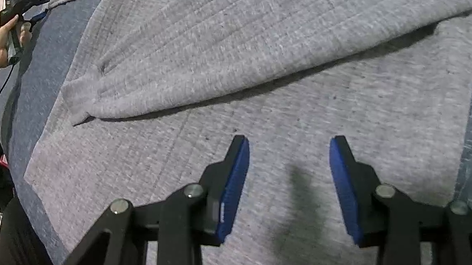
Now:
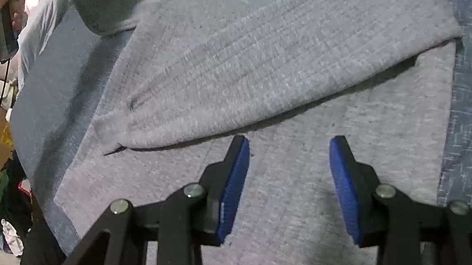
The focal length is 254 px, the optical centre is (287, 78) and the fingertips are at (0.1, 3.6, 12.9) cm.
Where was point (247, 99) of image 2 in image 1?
[231, 62]
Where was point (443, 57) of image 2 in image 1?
[466, 29]
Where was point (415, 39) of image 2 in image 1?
[436, 4]
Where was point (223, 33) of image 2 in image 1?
out of view
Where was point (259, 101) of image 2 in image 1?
[246, 64]
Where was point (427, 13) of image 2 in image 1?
out of view
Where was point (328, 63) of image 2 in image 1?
[331, 23]
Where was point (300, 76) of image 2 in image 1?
[297, 37]
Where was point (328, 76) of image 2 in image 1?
[332, 38]
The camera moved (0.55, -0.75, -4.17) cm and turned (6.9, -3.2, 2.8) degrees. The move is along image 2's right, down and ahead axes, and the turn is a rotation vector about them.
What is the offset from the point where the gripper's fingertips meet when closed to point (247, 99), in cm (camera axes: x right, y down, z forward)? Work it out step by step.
Same point in image 1: (231, 62)
Lens distortion: small
Corrected for the turn = (231, 62) rotated by (-6.9, 3.2, -2.8) degrees = (246, 95)
Parallax in y = 95 − 99 = -4 px, too small to triangulate
Depth ≈ 24.8 cm
Right of the camera = (x − centre x) × depth ÷ focal length = (247 − 287) × 24.8 ÷ 254 = -3.9 cm
Down from the camera = (y − centre y) × depth ÷ focal length = (99 − 78) × 24.8 ÷ 254 = 2.1 cm
From the fingertips = (right, down, depth) − fingertips = (-3.9, 2.1, 24.8) − (0.1, 3.6, 12.9) = (-4.0, -1.5, 11.9) cm
If I closed now, would that point be between the fingertips? no
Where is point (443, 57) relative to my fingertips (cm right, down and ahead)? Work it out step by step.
Same point in image 1: (466, 29)
Lens distortion: too large to triangulate
Depth ≈ 19.6 cm
Right of the camera ≈ 14.0 cm
Down from the camera ≈ -1.8 cm
From the fingertips = (right, down, depth) − fingertips = (14.0, -1.8, 19.6) − (0.1, 3.6, 12.9) = (13.9, -5.4, 6.7) cm
If I closed now, would that point be between the fingertips? no
